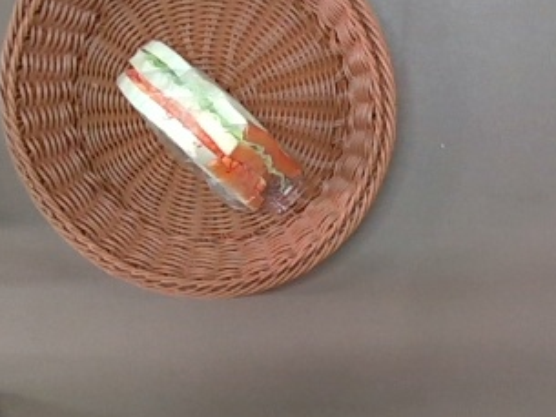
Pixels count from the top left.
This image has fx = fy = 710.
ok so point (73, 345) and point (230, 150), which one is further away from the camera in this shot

Point (73, 345)

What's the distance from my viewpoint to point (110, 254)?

About 57.4 cm

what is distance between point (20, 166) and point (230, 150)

About 18.7 cm

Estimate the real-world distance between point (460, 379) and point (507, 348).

About 5.0 cm

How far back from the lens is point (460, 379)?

About 59.6 cm

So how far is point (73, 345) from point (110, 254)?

About 11.9 cm

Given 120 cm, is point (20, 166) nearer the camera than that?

Yes

